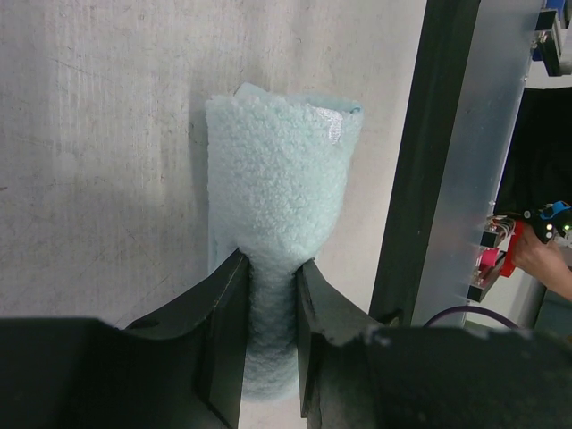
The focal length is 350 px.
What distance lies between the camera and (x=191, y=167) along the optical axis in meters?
0.14

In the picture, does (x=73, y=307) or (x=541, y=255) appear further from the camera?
(x=541, y=255)

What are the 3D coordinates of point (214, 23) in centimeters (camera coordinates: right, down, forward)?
(-2.6, -7.4, 13.2)

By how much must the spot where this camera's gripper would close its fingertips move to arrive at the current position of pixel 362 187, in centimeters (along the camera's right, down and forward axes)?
(6.2, -4.0, 10.6)

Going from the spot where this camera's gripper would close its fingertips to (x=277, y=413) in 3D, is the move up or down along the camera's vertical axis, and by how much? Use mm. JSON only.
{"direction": "down", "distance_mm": 116}

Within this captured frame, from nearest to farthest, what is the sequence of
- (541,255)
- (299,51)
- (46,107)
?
1. (46,107)
2. (299,51)
3. (541,255)

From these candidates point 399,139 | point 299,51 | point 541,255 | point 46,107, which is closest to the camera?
point 46,107

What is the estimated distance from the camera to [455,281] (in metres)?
0.61

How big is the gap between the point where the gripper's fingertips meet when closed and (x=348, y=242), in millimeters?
122

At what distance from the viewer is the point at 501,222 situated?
0.82m

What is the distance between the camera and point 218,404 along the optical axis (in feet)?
0.28

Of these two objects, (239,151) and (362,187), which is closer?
(239,151)

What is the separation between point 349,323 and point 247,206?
6.2 cm

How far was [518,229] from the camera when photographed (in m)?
0.91

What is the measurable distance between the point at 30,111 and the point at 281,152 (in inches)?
2.85

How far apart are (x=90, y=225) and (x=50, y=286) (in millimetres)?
22

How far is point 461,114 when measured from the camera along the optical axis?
0.41 m

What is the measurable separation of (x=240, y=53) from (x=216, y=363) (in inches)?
4.74

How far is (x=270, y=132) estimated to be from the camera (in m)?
0.12

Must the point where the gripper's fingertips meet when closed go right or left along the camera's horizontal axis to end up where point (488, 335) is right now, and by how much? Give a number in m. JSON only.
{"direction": "right", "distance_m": 0.025}

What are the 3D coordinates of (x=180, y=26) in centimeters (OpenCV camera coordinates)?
(-3.6, -6.7, 12.2)

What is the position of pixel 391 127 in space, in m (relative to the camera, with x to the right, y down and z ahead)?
(0.082, -0.070, 0.269)

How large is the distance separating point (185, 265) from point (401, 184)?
0.742 feet

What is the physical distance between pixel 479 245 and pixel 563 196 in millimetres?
371

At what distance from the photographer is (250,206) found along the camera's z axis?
12.4 centimetres

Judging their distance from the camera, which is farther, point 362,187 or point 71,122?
point 362,187

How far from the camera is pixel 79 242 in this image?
0.11m
